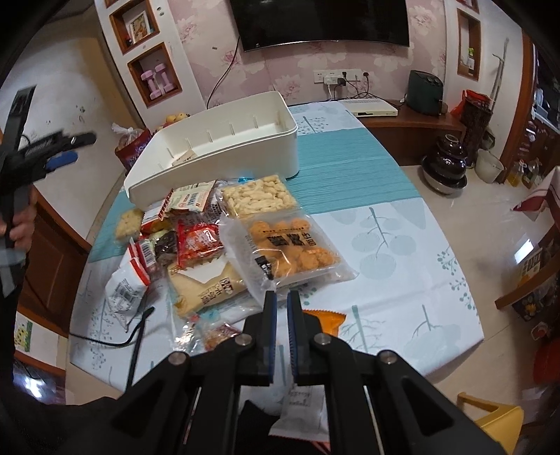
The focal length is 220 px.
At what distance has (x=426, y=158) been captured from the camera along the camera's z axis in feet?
3.601

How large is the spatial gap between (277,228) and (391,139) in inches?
49.34

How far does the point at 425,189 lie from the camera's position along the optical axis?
1129mm

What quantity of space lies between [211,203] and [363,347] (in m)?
0.247

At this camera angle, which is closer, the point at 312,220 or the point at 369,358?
the point at 369,358

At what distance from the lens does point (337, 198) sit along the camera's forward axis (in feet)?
0.974

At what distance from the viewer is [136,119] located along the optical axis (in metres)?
2.084

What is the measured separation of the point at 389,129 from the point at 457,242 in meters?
0.759

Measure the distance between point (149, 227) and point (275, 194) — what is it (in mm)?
203

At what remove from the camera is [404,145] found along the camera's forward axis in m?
1.104

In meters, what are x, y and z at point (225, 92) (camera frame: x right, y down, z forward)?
(-0.370, -0.995, 1.150)

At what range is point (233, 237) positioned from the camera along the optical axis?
0.651 feet

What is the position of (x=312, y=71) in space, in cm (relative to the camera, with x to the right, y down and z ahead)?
(20.5, -110.2, 106.5)

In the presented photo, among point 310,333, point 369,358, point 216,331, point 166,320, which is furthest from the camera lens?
point 166,320

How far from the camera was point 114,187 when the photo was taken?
6.149 ft

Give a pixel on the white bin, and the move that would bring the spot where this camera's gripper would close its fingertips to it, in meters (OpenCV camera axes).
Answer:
(224, 153), offset (-0.080, -0.159, 0.147)

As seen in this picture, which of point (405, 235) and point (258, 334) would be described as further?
point (405, 235)

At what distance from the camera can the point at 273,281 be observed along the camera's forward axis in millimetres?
172
